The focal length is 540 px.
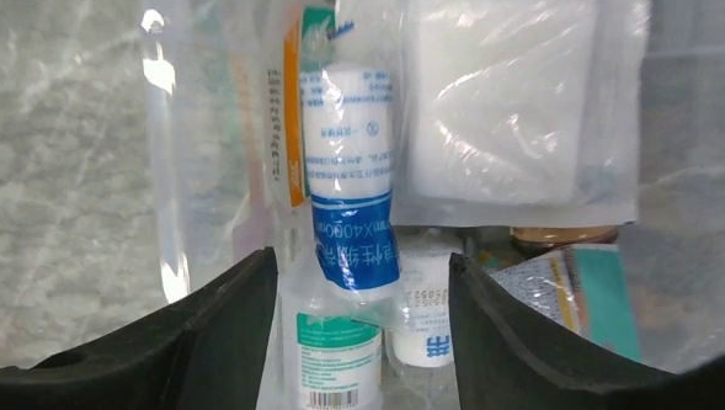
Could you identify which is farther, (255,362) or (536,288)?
(536,288)

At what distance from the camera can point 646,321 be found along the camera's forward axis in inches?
10.36

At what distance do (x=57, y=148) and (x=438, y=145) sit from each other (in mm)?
185

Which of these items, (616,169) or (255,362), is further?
(616,169)

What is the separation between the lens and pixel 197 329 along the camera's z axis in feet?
0.295

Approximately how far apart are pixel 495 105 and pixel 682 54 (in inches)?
4.50

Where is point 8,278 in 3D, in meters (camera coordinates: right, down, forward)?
(-0.179, 0.037, 0.273)

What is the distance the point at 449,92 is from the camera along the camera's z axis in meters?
0.190

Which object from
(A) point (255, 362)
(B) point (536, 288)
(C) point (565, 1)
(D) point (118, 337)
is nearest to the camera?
(D) point (118, 337)

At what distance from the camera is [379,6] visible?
0.639 ft

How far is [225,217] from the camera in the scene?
0.857 ft

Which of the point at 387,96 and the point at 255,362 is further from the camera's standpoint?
the point at 387,96

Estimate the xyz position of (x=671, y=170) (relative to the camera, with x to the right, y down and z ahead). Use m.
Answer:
(0.146, -0.016, 0.247)

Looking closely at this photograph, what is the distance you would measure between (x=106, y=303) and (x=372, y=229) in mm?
164

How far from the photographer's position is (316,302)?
219 mm

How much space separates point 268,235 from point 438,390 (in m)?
0.118

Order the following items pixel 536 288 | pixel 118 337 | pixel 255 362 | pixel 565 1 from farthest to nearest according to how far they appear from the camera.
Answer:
pixel 536 288, pixel 565 1, pixel 255 362, pixel 118 337

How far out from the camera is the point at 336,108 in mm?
179

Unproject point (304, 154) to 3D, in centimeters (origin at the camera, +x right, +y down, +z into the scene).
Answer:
(-2.2, -1.9, 20.4)

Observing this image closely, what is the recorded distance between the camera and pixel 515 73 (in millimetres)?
184

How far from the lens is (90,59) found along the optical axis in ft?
0.814

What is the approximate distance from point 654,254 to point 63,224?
290 millimetres

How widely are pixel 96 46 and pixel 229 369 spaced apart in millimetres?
202
